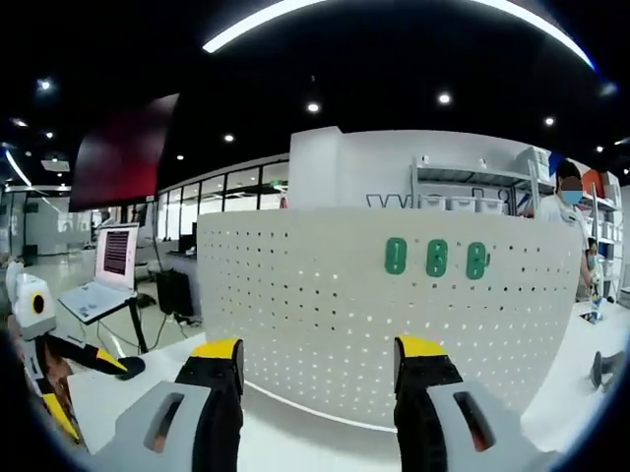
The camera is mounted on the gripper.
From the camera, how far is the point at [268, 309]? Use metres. 0.32 m
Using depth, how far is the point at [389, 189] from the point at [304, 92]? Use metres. 1.75 m
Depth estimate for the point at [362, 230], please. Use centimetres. 26 cm
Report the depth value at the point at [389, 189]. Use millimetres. 2502 mm
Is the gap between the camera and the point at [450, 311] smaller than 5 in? no
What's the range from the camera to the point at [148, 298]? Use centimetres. 224 cm
